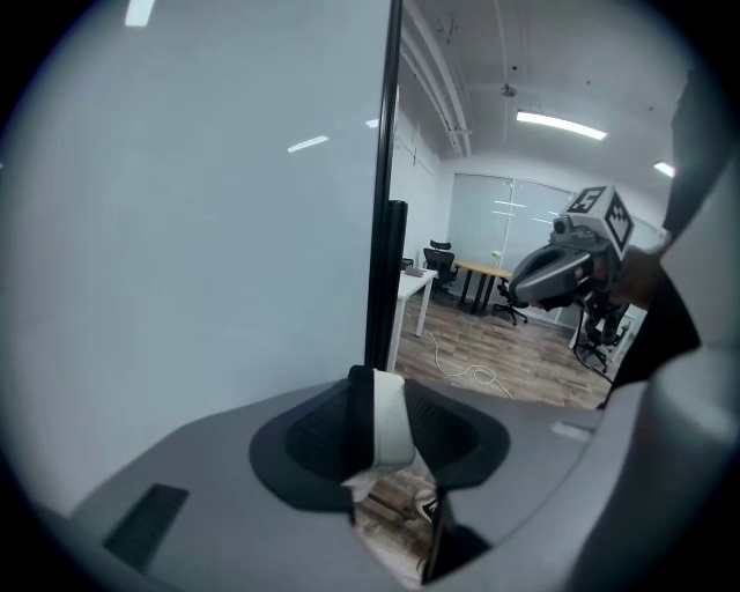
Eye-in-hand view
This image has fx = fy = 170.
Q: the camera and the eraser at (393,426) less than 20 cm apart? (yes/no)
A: yes
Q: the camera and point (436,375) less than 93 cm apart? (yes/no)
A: no
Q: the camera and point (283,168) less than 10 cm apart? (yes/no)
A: yes
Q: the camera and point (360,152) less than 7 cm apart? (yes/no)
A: no
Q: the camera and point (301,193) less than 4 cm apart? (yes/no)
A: no
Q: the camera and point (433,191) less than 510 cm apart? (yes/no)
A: yes
